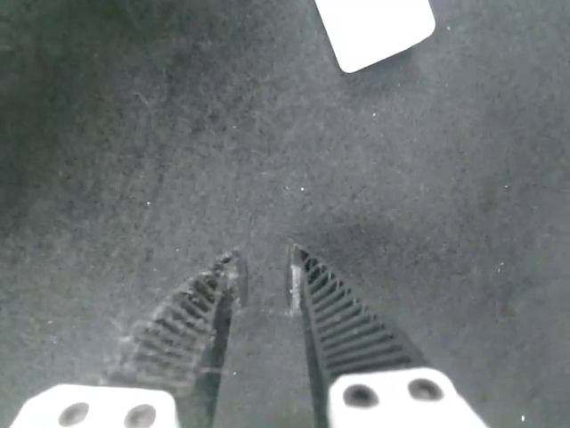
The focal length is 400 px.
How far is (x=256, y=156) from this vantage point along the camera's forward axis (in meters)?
0.16

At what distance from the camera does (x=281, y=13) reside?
0.487 feet

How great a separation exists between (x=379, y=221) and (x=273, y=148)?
0.175 ft

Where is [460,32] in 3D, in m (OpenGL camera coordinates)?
(0.069, 0.067, -0.156)

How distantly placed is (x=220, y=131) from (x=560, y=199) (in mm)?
146

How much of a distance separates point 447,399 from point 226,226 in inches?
4.13

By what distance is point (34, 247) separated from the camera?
0.15m

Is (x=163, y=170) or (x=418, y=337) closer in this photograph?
(x=163, y=170)

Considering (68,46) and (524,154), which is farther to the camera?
(524,154)

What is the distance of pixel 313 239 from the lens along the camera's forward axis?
0.544 ft

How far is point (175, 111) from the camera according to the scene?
0.15 meters

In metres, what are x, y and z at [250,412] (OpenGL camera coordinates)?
(-0.013, -0.089, -0.178)

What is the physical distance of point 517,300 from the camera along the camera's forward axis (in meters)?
0.18

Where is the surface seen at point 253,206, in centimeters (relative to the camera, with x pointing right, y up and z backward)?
(-1.1, 0.1, -16.1)

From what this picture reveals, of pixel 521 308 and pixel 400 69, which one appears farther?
pixel 521 308

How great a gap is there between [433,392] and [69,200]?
13.8 cm

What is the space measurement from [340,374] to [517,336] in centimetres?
14.1

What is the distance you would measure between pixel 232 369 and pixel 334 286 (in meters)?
0.09

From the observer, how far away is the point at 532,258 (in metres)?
0.18

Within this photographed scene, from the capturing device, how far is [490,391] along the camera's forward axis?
188mm

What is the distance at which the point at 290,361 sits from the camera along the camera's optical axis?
175 millimetres
